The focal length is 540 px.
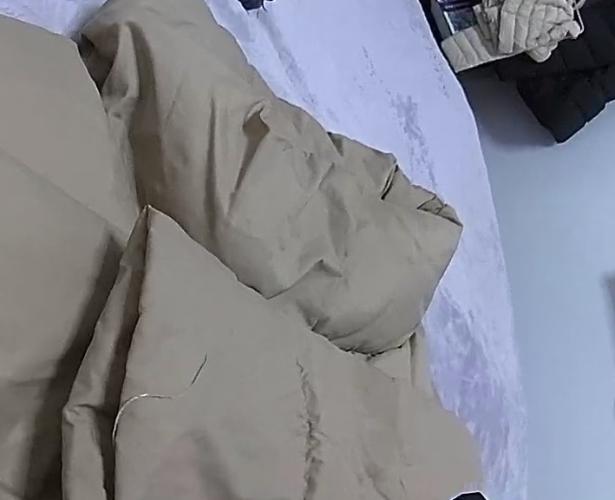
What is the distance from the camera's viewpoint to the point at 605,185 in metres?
1.547

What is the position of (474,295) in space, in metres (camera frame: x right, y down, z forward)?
(0.228, 0.055, 0.705)

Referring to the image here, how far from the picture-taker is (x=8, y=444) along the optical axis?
0.108 m

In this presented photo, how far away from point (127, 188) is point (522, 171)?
176.9 centimetres

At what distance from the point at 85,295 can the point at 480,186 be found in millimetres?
853

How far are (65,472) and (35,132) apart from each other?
100mm

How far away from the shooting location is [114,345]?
0.404ft

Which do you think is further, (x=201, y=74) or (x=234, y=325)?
(x=201, y=74)

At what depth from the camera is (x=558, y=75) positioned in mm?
1560

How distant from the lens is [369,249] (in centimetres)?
27.0

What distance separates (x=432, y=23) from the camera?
164.0 centimetres

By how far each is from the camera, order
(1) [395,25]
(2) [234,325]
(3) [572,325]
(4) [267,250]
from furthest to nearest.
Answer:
(3) [572,325] → (1) [395,25] → (4) [267,250] → (2) [234,325]

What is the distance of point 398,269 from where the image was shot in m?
0.282

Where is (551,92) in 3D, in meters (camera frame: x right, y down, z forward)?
(0.809, -0.536, 1.595)

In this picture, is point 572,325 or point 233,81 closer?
point 233,81

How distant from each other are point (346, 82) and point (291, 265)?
34.9 cm

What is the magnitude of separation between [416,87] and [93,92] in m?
0.726

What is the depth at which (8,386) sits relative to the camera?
0.364ft

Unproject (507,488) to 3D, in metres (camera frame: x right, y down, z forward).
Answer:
(0.260, 0.281, 0.593)

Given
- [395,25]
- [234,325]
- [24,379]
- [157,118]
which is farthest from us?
[395,25]

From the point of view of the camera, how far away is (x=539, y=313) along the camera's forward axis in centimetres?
148.9

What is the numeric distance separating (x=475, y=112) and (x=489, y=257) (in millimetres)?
1293

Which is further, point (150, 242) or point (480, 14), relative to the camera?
point (480, 14)
